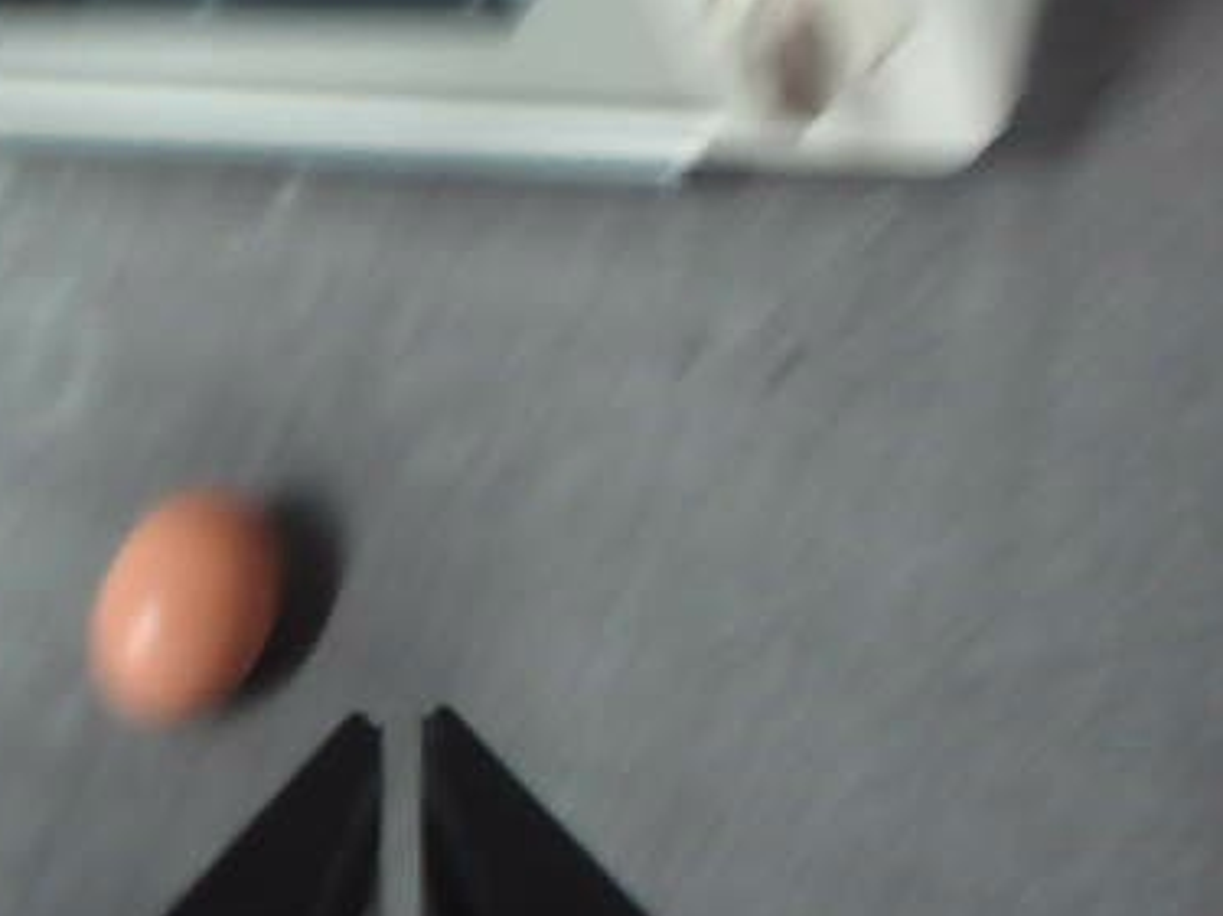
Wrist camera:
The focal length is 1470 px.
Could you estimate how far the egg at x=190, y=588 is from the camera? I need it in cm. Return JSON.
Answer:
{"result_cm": 35.3}
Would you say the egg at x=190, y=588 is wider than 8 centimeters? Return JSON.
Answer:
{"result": false}
